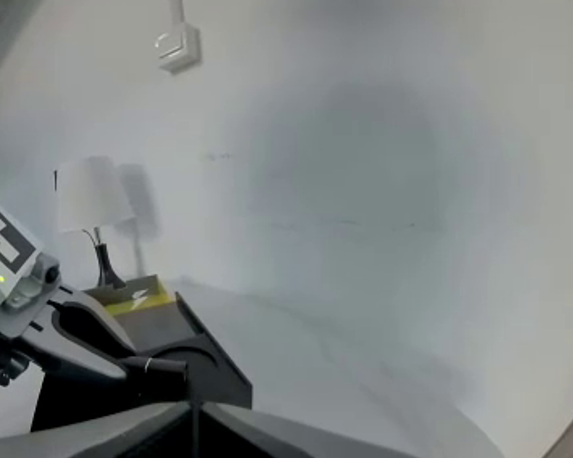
Question: Which one is farther, camera-wise: the spot at (412, 315) or the spot at (388, 431)?
Answer: Of the spot at (412, 315) and the spot at (388, 431), the more distant from the viewpoint is the spot at (412, 315).

Question: Length of the straight line joining the spot at (16, 247) and the spot at (368, 226)? Use millimeters. Roughly is fine.
Answer: In the real scene, the spot at (16, 247) and the spot at (368, 226) are separated by 497 mm, point to point.

Question: Report the depth value at the spot at (16, 247). Use millimeters. Roughly is fine.
Answer: The range from the camera to the spot at (16, 247) is 116 mm.

Question: If you measured from the camera, would the spot at (179, 216) or the spot at (368, 226) be closer?
Answer: Of the spot at (179, 216) and the spot at (368, 226), the one in front from the camera's view is the spot at (368, 226).

Question: depth from camera for the spot at (268, 244)
Use millimeters. Roughly is fine.
Answer: The scene depth at the spot at (268, 244) is 522 mm.

Question: Determine whether the spot at (213, 66) is positioned at a distance of less than 250 mm from the camera.
Answer: Nope

Question: How far off is the spot at (213, 66) from the spot at (412, 315)? Use millimeters. Roughly is fine.
Answer: The spot at (213, 66) lies at a distance from the spot at (412, 315) of about 637 mm.

